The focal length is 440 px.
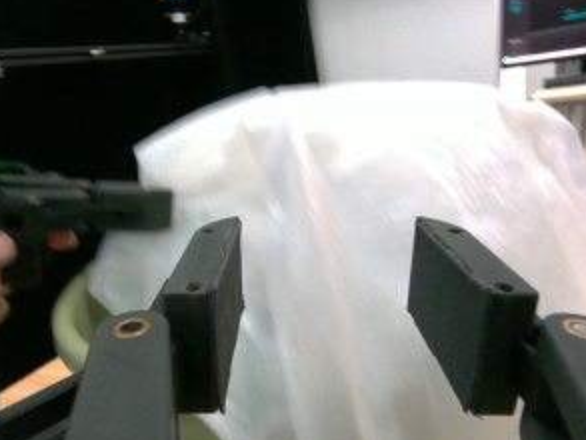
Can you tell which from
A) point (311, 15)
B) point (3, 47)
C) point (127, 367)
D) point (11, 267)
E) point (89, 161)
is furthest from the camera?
point (311, 15)

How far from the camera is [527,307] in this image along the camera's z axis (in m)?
0.075

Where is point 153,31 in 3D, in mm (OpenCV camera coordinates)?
(-450, -607, 1396)

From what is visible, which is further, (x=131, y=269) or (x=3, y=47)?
(x=3, y=47)

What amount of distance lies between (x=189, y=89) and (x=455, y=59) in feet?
3.263

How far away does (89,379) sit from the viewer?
0.196 ft

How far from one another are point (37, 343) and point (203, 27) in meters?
1.120

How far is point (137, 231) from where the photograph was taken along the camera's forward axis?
0.229 meters

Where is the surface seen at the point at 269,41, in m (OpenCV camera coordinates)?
(-0.084, -0.626, 1.529)

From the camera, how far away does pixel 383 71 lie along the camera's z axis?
179.5 centimetres

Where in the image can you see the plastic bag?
(347, 189)

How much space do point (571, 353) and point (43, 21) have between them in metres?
1.361

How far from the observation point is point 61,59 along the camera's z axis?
3.634 ft

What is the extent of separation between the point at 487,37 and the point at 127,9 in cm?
123.4

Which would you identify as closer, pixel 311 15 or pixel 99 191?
pixel 99 191

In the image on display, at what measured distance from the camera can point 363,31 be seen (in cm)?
177.8

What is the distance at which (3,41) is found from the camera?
3.402 ft

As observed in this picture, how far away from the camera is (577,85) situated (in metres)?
1.423
